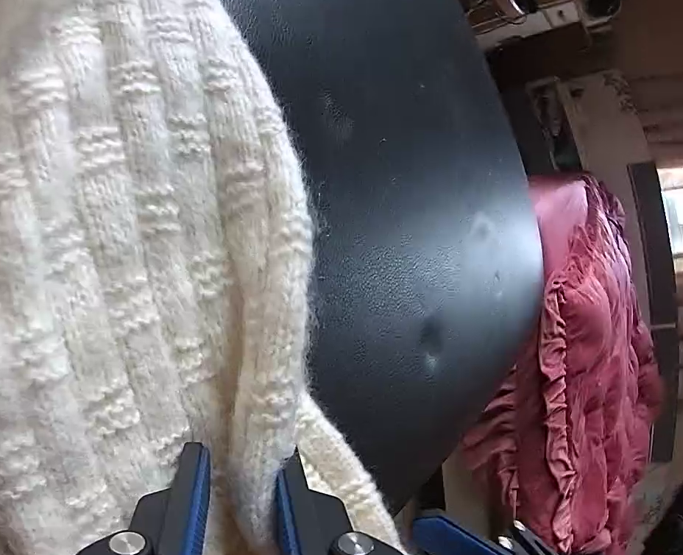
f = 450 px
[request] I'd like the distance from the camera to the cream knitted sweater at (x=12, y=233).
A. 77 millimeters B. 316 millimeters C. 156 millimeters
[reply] A.
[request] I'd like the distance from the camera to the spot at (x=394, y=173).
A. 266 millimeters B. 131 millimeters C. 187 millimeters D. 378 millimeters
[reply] A.
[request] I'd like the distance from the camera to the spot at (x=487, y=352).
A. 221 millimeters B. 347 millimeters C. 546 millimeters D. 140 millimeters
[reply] B.
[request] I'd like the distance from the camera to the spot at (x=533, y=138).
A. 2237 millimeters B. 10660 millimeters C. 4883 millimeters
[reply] A.
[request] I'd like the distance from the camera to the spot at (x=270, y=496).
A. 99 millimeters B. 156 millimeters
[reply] A.
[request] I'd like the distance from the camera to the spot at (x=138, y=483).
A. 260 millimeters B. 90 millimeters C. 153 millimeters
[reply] B.
